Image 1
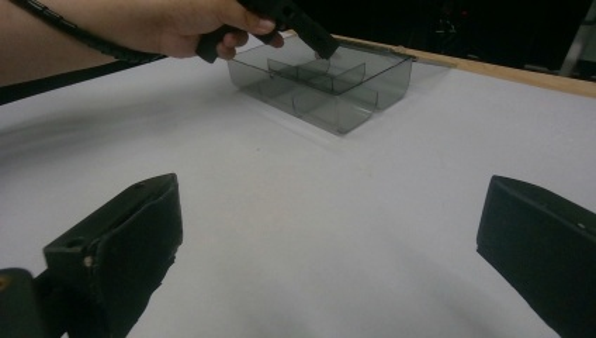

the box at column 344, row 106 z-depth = 277 mm
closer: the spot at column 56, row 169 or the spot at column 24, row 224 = the spot at column 24, row 224
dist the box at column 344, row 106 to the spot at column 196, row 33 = 172 mm
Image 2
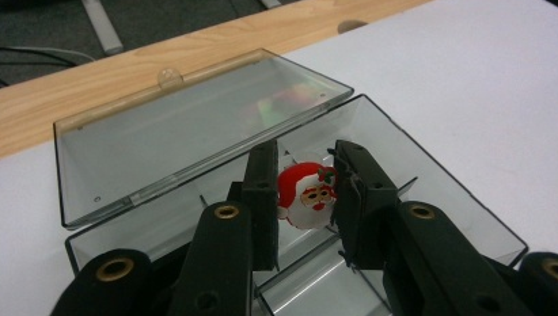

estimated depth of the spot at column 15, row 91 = 248 mm
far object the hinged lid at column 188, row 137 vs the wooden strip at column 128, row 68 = the wooden strip
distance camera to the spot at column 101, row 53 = 1179 mm
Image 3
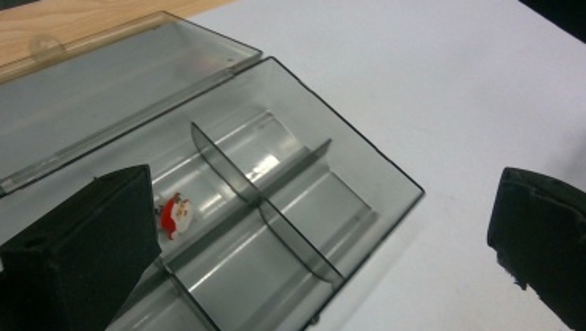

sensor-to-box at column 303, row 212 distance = 208 mm
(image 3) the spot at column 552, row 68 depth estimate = 357 mm
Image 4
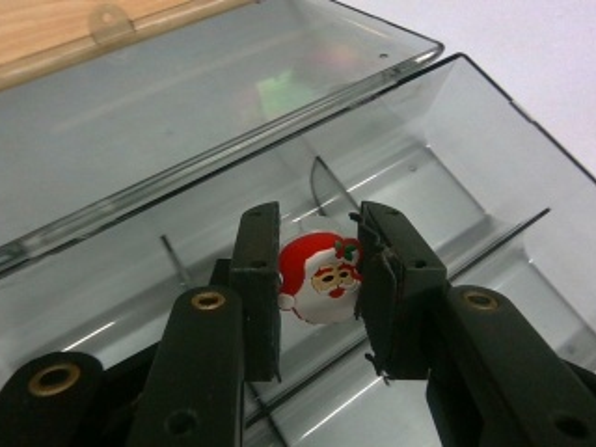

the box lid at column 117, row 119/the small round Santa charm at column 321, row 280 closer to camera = the small round Santa charm
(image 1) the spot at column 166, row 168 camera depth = 275 mm
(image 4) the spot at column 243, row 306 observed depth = 70 mm
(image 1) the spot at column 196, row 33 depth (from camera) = 311 mm
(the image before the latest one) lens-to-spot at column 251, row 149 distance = 222 mm
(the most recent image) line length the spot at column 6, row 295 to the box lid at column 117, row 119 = 90 mm
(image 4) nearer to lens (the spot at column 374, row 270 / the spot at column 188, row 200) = the spot at column 374, row 270
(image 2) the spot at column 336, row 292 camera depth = 165 mm
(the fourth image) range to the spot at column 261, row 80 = 184 mm
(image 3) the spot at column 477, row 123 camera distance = 288 mm
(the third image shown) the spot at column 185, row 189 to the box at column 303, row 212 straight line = 71 mm
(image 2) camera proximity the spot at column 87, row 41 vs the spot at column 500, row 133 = the spot at column 500, row 133
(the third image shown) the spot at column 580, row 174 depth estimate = 283 mm
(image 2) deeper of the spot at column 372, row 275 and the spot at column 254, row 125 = the spot at column 254, row 125
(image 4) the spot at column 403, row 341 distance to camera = 76 mm
